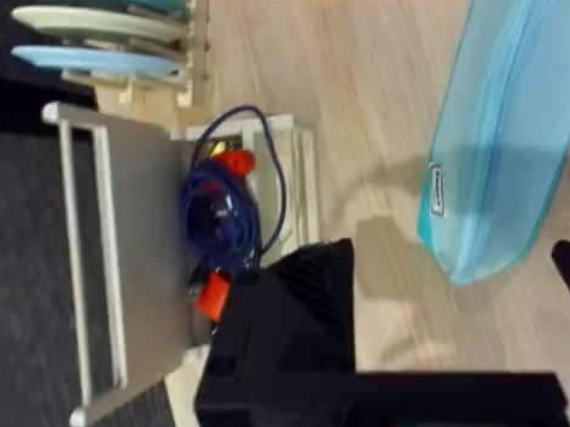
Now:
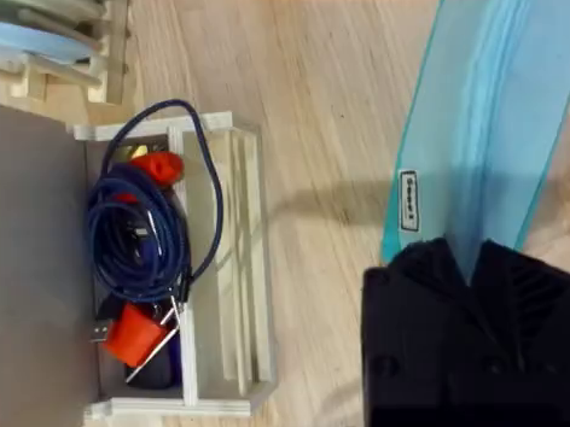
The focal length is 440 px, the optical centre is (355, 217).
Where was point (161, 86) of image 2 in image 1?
[234, 90]
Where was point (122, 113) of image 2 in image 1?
[204, 114]
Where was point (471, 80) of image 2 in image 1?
[480, 94]
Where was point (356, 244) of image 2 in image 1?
[396, 223]
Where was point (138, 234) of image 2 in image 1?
[219, 215]
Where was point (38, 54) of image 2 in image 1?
[140, 72]
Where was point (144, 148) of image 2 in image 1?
[222, 144]
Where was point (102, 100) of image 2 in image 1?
[188, 104]
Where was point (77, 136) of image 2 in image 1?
[172, 138]
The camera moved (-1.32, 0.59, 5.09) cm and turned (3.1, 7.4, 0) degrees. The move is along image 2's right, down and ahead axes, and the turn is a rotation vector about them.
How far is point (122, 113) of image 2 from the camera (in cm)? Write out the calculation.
In image 1: (204, 114)
Lens distortion: small
With the camera's turn undone = (204, 114) rotated by (-3.1, -7.4, 0) degrees = (139, 134)
Parallax in y = 134 − 113 = 21 px
Pixels from centre = 134 − 217 = -83 px
Depth = (focal length × move down − pixels from centre × move ahead) ÷ parallax = (440 × 0.59 − (-83) × 5.09) ÷ 21 = (259.6 − (-422.47)) ÷ 21 = 682.07 ÷ 21 = 32.5 cm
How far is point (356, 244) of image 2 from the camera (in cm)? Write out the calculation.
In image 1: (396, 223)
Lens distortion: small
With the camera's turn undone = (396, 223) rotated by (-3.1, -7.4, 0) degrees = (339, 247)
Parallax in x = 339 − 356 = -17 px
Pixels from centre = 339 − 355 = -16 px
Depth = (focal length × move right − pixels from centre × move ahead) ÷ parallax = (440 × (-1.32) − (-16) × 5.09) ÷ (-17) = (-580.8 − (-81.44)) ÷ (-17) = -499.36 ÷ (-17) = 29.4 cm
